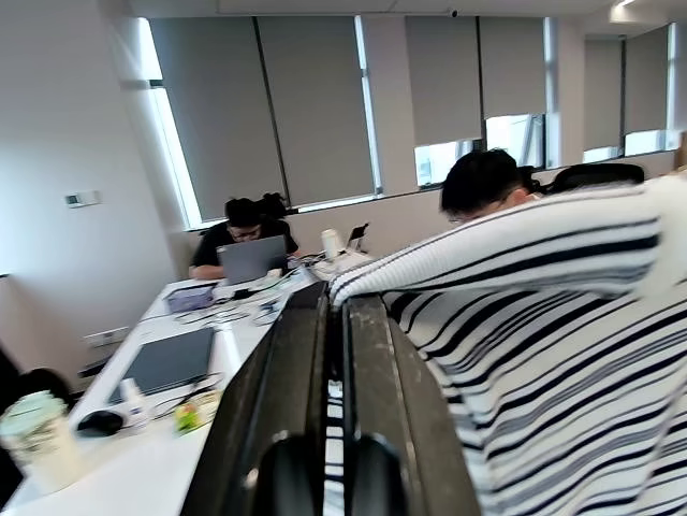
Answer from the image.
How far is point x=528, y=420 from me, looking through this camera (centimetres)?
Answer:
Looks like 11cm.
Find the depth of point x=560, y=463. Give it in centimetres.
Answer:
Depth: 12cm.
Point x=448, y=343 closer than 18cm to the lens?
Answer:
Yes.
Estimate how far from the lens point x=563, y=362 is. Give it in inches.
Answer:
It's 4in away.
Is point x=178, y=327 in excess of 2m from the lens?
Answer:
No.
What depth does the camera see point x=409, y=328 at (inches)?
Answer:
Close to 4in.
